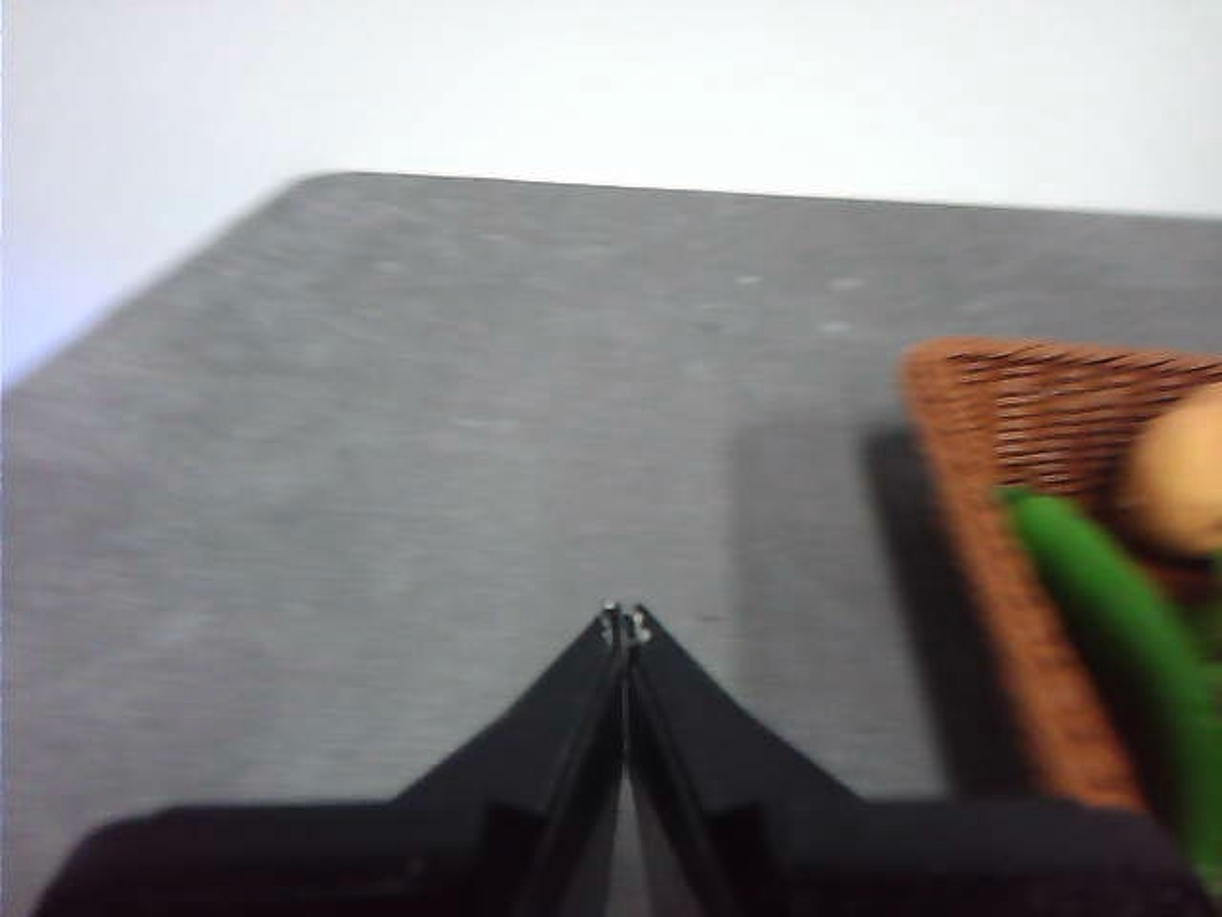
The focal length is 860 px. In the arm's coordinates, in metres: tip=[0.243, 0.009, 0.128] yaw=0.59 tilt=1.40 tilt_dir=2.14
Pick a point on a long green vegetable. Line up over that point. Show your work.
Long green vegetable: at (1117, 610)
Where the gripper would land: below the image
Error right in the image ≈ 0.154 m
Error up in the image ≈ 0.111 m
Image right, in the arm's axes = (cos(yaw), sin(yaw)) = (cos(0.59), sin(0.59)) = (0.831, 0.556)
Image up, in the arm's axes = (-sin(yaw), cos(yaw)) = (-0.556, 0.831)
Move = error right · image right + error up · image up = 0.154 · (0.831, 0.556) + 0.111 · (-0.556, 0.831) = (0.066, 0.178) m
New position = tip + move = (0.243, 0.009) + (0.066, 0.178) = (0.309, 0.187) m
Distance to move = √(0.066² + 0.178²) = 0.190 m
Lined up already (within 0.02 m)? 0.190 ≥ 0.02, so no
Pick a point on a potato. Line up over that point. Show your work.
Potato: at (1177, 469)
Where the gripper would land: below the image
Error right in the image ≈ 0.196 m
Error up in the image ≈ 0.167 m
Image right, in the arm's axes = (cos(yaw), sin(yaw)) = (cos(0.59), sin(0.59)) = (0.831, 0.556)
Image up, in the arm's axes = (-sin(yaw), cos(yaw)) = (-0.556, 0.831)
Move = error right · image right + error up · image up = 0.196 · (0.831, 0.556) + 0.167 · (-0.556, 0.831) = (0.070, 0.248) m
New position = tip + move = (0.243, 0.009) + (0.070, 0.248) = (0.313, 0.257) m
Distance to move = √(0.070² + 0.248²) = 0.258 m
Lined up already (within 0.02 m)? 0.258 ≥ 0.02, so no
